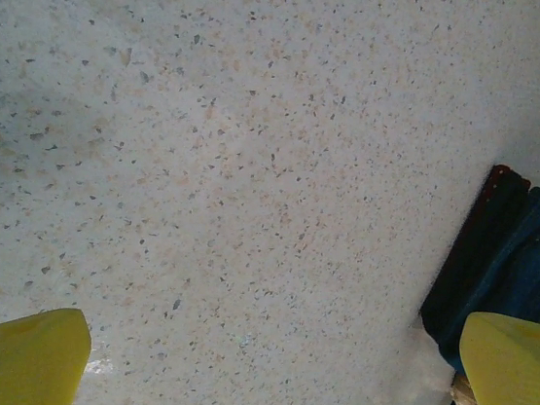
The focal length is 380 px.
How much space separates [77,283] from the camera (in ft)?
0.479

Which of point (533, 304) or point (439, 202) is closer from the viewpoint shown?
point (439, 202)

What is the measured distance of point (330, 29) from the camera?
0.190m

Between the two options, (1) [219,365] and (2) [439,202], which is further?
(2) [439,202]

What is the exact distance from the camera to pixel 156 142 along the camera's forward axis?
5.83 inches

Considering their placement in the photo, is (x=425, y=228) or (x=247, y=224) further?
(x=425, y=228)

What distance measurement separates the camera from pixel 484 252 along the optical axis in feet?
1.301

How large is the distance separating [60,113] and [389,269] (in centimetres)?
28.3

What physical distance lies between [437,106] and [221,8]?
0.209 meters

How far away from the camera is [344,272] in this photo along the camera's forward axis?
11.02 inches

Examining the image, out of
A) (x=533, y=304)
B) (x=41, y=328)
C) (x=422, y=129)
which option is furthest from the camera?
(x=533, y=304)

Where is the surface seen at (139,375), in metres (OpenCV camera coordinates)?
(-0.063, 0.083, 0.183)

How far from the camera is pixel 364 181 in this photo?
0.845 feet

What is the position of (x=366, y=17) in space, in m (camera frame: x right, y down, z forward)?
(0.053, -0.102, 0.204)

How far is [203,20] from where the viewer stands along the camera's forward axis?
144 mm

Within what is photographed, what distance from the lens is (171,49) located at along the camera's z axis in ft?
0.458

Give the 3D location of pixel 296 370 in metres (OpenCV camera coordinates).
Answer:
(0.019, 0.123, 0.280)

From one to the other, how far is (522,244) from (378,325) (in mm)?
178

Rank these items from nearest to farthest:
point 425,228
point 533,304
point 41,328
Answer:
point 41,328 < point 425,228 < point 533,304

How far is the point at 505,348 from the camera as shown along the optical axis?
77 mm

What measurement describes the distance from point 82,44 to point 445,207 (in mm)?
344

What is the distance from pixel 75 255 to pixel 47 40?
0.247ft

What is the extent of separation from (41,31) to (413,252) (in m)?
0.328
